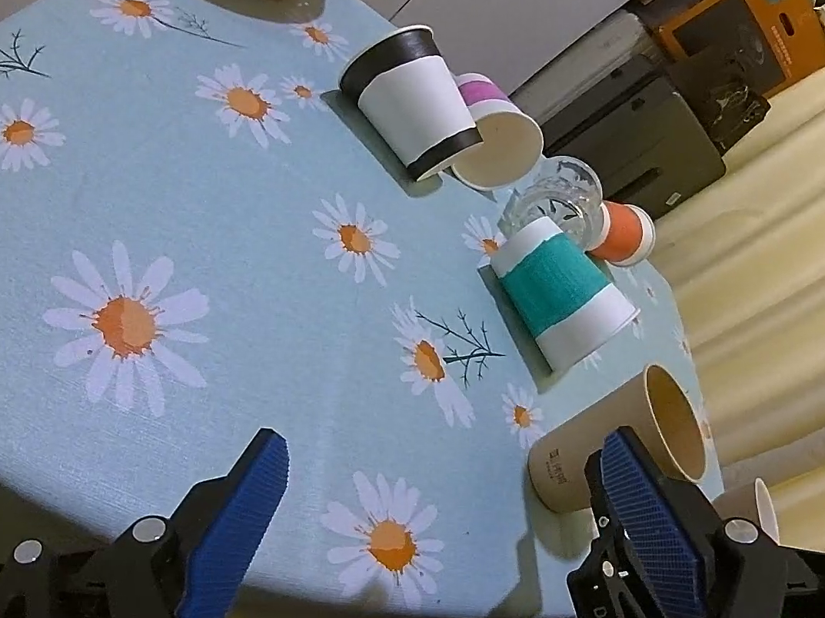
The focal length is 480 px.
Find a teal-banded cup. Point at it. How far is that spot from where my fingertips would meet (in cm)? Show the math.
Where the fingertips would meet: at (447, 434), depth ≈ 13.1 cm
Teal-banded cup: at (562, 297), depth ≈ 29.6 cm
Ahead = object depth − fingertip depth = 29.6 − 13.1 = 16.5 cm
Right of the fingertips ≈ 7.2 cm
Down from the fingertips ≈ -4.3 cm
Total distance = √(ahead² + right² + down²) = √(16.5² + 7.2² + (-4.3)²) = 18.5 cm
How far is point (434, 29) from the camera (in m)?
1.41
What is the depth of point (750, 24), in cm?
102.1
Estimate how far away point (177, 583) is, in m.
0.06
